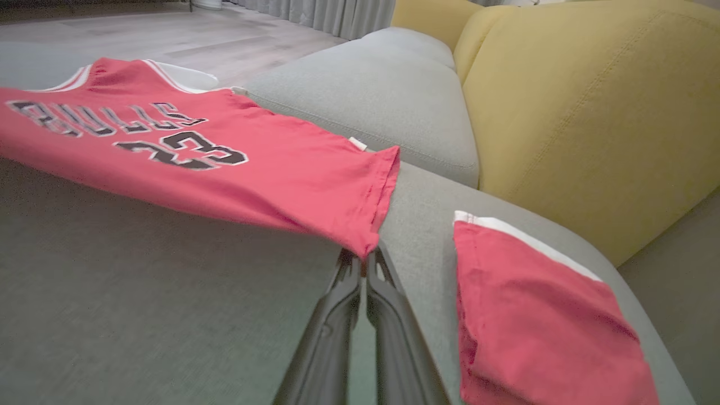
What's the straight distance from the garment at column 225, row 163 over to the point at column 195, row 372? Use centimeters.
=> 17.0 centimeters
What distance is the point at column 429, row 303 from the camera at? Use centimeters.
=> 21.4 centimeters
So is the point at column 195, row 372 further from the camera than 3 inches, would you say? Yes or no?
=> yes
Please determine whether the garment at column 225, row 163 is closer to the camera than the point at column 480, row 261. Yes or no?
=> no
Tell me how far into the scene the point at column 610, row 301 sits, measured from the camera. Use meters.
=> 0.231 meters
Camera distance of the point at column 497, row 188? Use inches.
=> 21.3 inches
